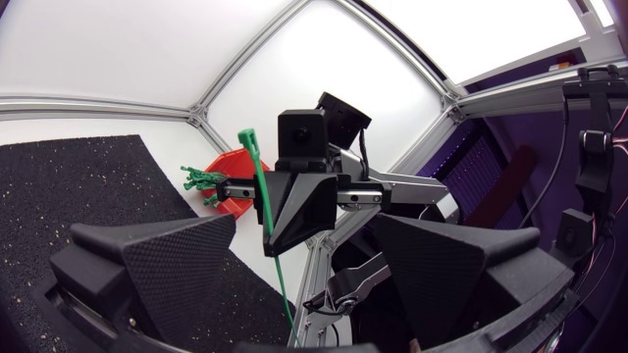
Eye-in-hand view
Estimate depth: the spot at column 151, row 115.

579 millimeters

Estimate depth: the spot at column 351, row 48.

744 millimeters

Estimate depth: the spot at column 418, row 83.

725 millimeters

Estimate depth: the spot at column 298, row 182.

168 millimeters

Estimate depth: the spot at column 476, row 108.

553 millimeters

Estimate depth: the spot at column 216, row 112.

840 millimeters

